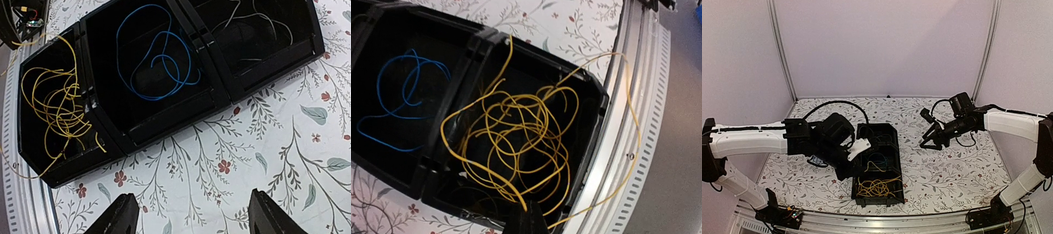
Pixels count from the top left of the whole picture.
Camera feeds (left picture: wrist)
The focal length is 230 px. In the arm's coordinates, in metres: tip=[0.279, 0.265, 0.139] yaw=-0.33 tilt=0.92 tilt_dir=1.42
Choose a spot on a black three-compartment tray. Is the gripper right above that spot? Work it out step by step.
Black three-compartment tray: at (240, 87)
Where the gripper would land: (222, 195)
Offset right in the picture: about 0.028 m
Offset up in the picture: about 0.100 m
Picture right, in the arm's axes = (cos(yaw), sin(yaw)) = (cos(-0.33), sin(-0.33)) = (0.946, -0.324)
Picture up, in the arm's axes = (-sin(yaw), cos(yaw)) = (0.324, 0.946)
Move = offset right * picture right + offset up * picture up = 0.028 * (0.946, -0.324) + 0.100 * (0.324, 0.946) = (0.059, 0.086) m
New position = tip + move = (0.279, 0.265) + (0.059, 0.086) = (0.338, 0.351) m
Length of the move = sqrt(0.059^2 + 0.086^2) = 0.104 m
Lined up (within 0.02 m)? 0.104 >= 0.02, so no
